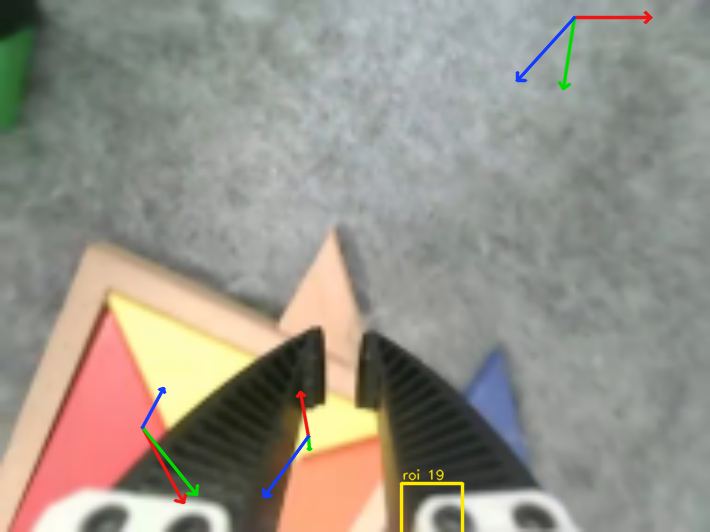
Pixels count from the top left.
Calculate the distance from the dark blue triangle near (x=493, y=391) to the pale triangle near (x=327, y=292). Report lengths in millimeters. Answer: They're about 61mm apart.
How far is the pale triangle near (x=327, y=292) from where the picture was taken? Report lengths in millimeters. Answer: It's 156mm away.
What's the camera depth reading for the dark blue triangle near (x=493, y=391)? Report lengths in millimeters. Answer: The camera is 160mm from the dark blue triangle near (x=493, y=391).
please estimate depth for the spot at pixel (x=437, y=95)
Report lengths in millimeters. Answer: It's about 145mm away.
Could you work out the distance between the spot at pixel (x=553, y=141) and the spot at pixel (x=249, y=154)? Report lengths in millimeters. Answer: Straight line: 90mm.
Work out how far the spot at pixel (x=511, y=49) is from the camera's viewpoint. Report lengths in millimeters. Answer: Estimated at 143mm.
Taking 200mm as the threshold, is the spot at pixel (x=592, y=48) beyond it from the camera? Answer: No
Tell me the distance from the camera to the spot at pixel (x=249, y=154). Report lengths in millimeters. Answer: Close to 147mm.
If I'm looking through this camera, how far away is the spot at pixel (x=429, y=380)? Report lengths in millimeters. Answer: 110mm from the camera.
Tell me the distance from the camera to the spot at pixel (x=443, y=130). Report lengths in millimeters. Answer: I'd say 147mm.
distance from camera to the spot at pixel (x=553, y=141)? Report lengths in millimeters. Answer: Somewhere near 149mm.
